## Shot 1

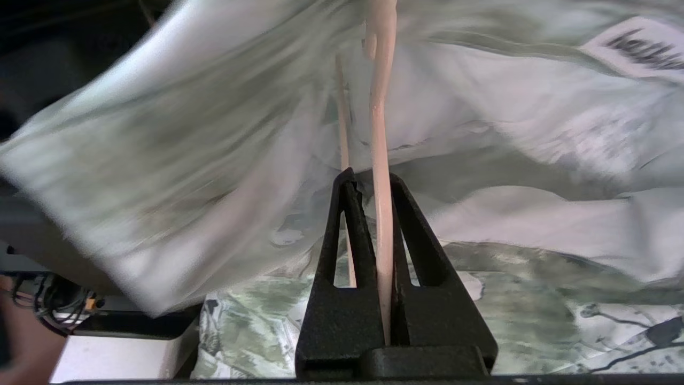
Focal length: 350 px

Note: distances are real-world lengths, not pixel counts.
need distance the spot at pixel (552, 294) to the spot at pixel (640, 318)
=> 42 mm
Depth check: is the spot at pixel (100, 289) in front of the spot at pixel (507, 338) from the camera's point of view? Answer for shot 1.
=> nope
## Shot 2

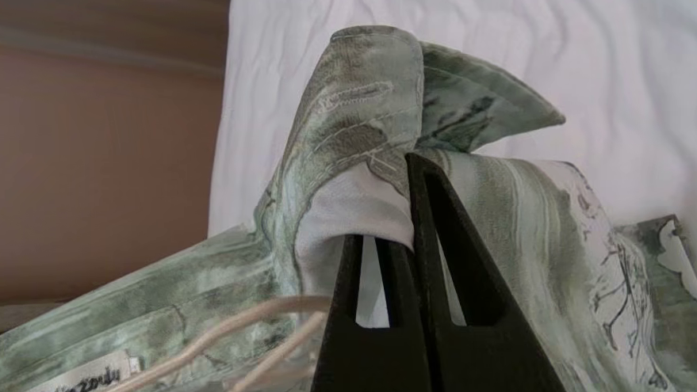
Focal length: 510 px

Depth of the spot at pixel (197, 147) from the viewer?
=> 1706 mm
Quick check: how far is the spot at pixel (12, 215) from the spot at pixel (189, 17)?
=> 781 mm
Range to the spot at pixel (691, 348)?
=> 267 mm
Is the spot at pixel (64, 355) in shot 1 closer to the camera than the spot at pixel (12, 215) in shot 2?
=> yep
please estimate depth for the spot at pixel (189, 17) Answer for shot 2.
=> 1587 mm
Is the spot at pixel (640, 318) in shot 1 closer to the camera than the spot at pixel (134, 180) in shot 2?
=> yep
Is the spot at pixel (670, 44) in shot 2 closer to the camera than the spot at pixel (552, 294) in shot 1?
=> nope
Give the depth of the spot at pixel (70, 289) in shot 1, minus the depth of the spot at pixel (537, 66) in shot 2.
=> 69 mm
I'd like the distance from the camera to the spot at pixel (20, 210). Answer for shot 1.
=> 245 mm
